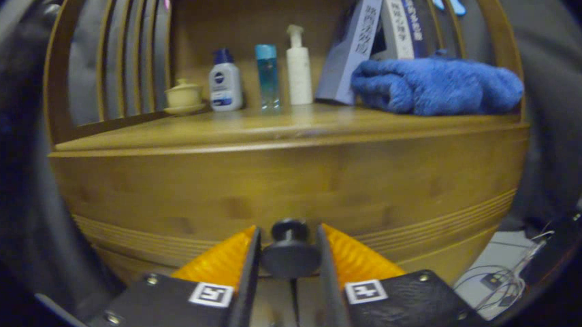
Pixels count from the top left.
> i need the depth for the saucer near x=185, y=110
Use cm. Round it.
Approx. 38 cm
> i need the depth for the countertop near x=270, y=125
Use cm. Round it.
Approx. 16 cm
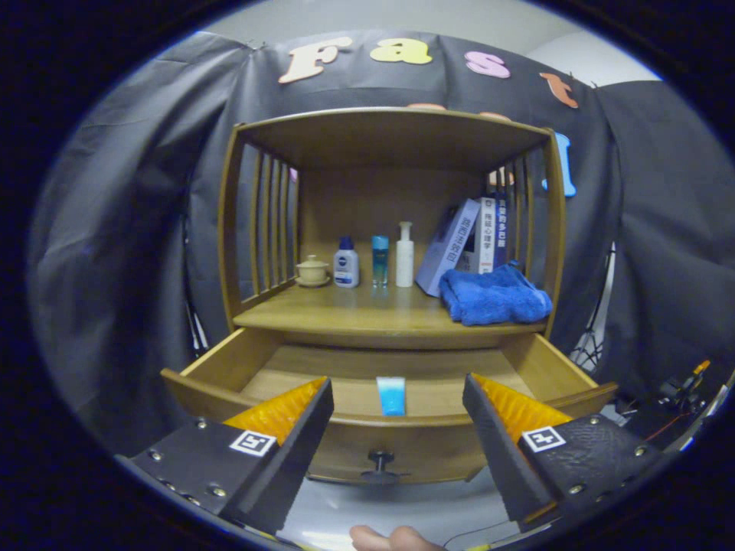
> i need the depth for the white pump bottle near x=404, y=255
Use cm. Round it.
Approx. 62 cm
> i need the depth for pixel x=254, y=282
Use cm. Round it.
Approx. 47 cm
